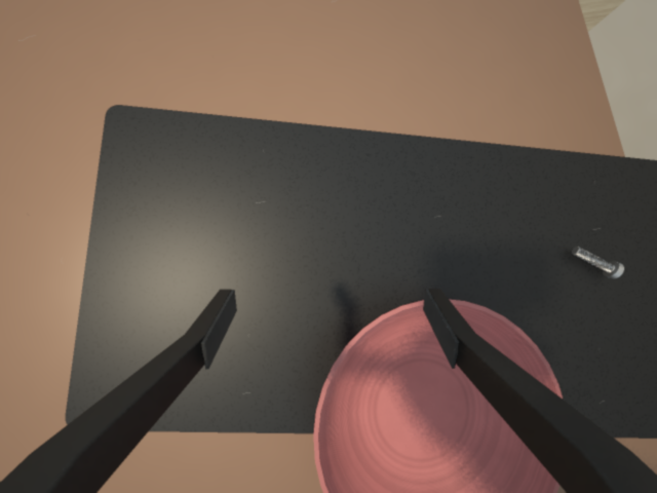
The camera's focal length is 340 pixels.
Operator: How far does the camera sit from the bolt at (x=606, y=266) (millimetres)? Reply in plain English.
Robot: Close to 295 mm.
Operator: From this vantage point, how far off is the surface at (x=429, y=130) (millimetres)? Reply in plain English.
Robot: Around 303 mm.
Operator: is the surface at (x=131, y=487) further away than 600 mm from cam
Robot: no
